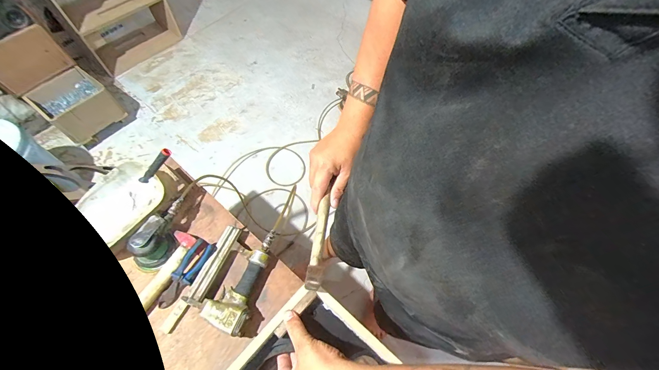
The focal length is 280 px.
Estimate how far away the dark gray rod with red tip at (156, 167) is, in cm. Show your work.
Edge pixels: (169, 149), (142, 182)
Actual size ≈ 10.5 cm
Size in the image = √((169 - 142)² + (182 - 149)²) = 43 px
Distance = focal length × actual size / size in the image = 280 × 10.5 / 43 = 68.4 cm
